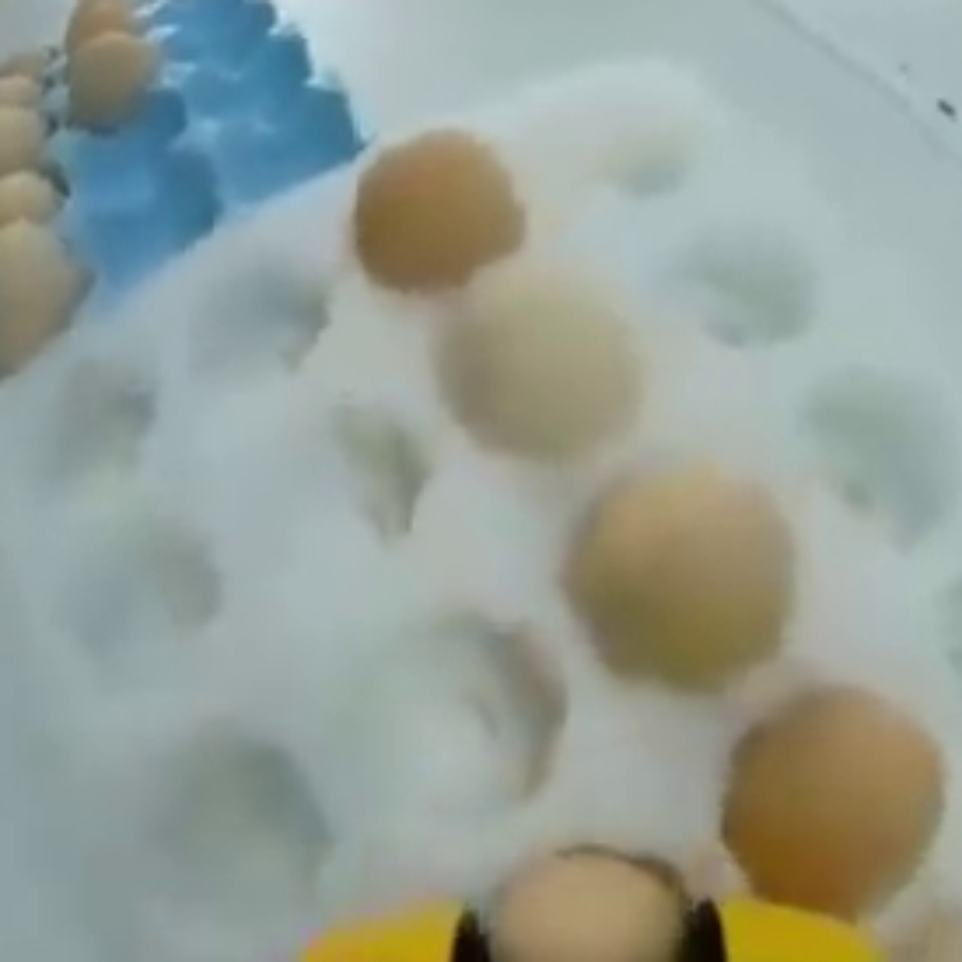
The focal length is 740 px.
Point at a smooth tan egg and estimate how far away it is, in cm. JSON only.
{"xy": [687, 557], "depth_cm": 11.8}
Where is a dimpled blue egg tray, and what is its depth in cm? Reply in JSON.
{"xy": [243, 120], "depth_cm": 18.6}
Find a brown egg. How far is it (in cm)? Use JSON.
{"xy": [834, 795], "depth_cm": 11.1}
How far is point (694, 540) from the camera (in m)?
0.118
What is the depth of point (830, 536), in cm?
14.4
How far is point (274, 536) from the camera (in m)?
0.140
